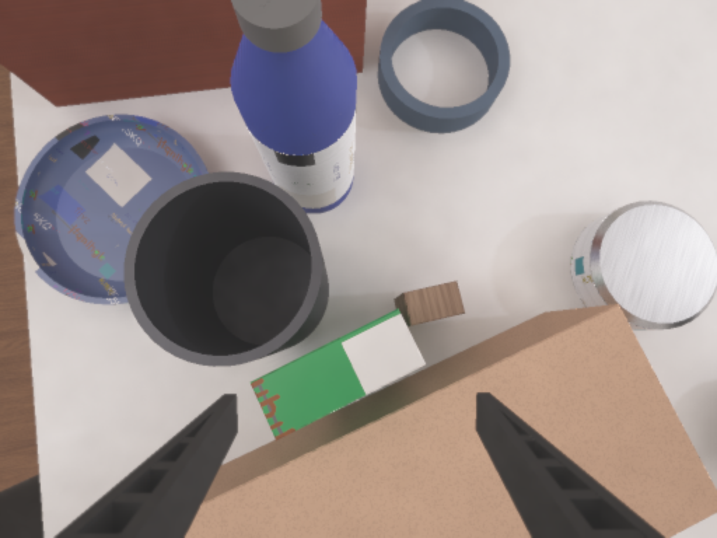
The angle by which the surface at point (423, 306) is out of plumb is 90°.
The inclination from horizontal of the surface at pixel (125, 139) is 32°.
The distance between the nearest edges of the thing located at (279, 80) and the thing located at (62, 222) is 41mm.
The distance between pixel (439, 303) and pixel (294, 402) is 114mm.
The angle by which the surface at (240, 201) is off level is 89°.
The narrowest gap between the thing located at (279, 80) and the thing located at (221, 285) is 17mm.
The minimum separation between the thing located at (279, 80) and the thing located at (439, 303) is 78mm.
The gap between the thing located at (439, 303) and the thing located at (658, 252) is 92mm.
